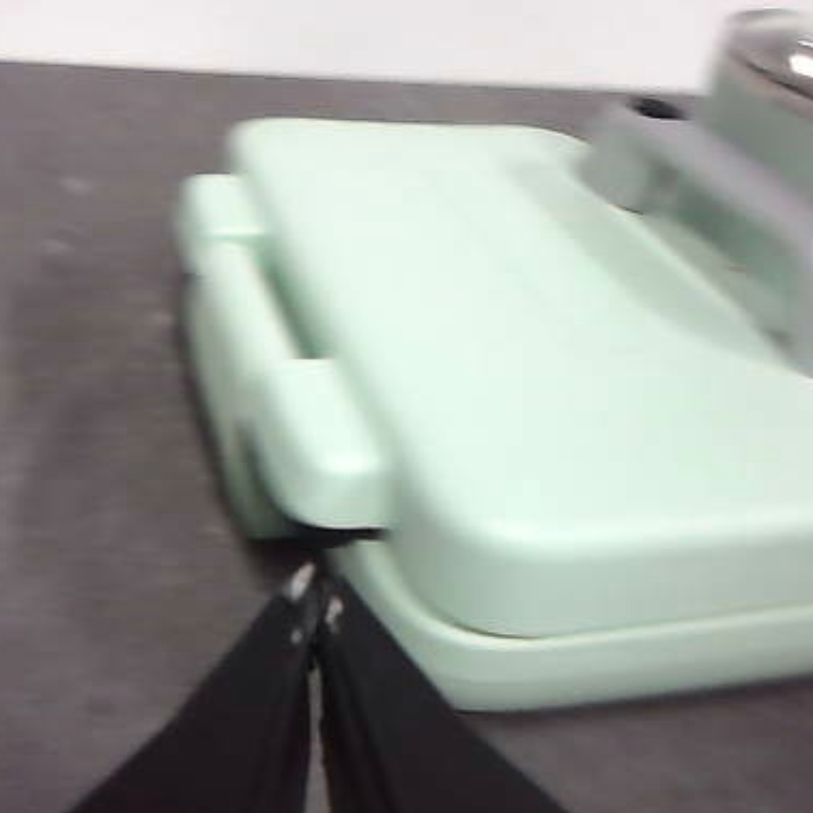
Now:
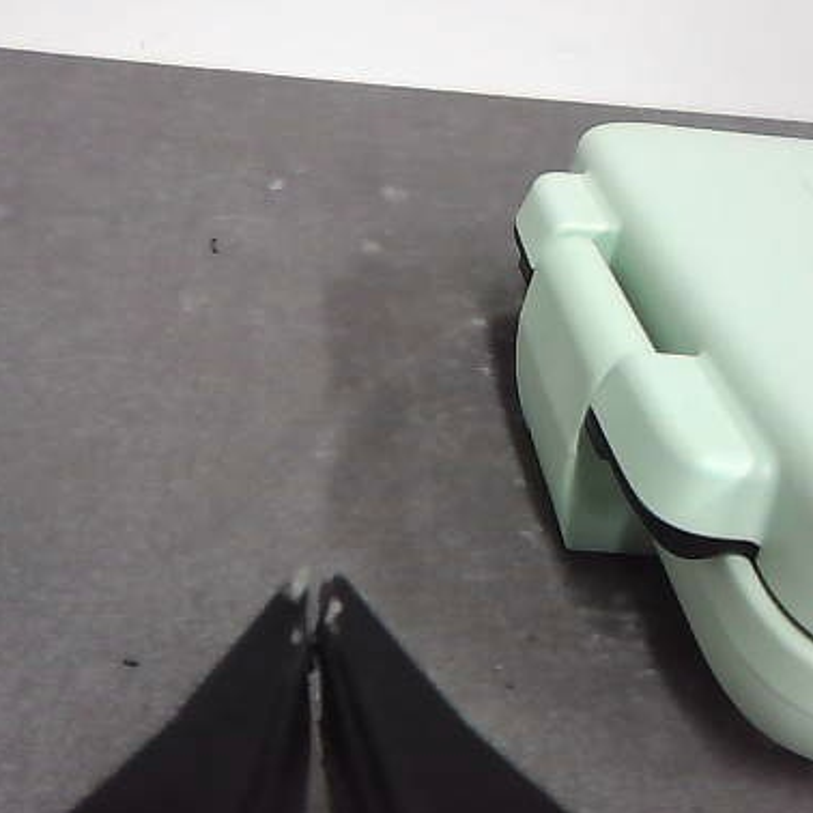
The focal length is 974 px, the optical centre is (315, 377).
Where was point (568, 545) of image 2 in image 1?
[251, 534]
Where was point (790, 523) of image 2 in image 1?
[406, 507]
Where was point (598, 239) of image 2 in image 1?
[250, 243]
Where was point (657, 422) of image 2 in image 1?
[292, 429]
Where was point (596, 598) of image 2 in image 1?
[280, 582]
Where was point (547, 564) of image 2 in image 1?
[233, 556]
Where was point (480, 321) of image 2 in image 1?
[168, 317]
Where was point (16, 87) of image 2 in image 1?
out of view
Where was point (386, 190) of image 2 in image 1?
[68, 182]
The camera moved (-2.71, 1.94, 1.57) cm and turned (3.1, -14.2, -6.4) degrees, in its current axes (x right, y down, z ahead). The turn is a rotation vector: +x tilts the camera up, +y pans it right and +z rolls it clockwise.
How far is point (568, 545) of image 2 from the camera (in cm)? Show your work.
In image 1: (251, 534)
Lens distortion: small
With the camera's turn undone = (251, 534) rotated by (-3.1, 14.2, 6.4) degrees = (474, 596)
Parallax in x = 474 - 568 = -94 px
Pixels from centre = 474 - 315 = 159 px
Depth = (focal length * move right - pixels from centre * move ahead) / parallax = (974 * (-2.71) - 159 * 1.57) / (-94) = (-2639.54 - 249.63) / (-94) = -2889.17 / (-94) = 30.7 cm
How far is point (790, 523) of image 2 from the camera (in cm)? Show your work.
In image 1: (406, 507)
Lens distortion: small
With the camera's turn undone = (406, 507) rotated by (-3.1, 14.2, 6.4) degrees = (643, 594)
Parallax in x = 643 - 790 = -147 px
Pixels from centre = 643 - 315 = 328 px
Depth = (focal length * move right - pixels from centre * move ahead) / parallax = (974 * (-2.71) - 328 * 1.57) / (-147) = (-2639.54 - 514.96) / (-147) = -3154.5 / (-147) = 21.5 cm
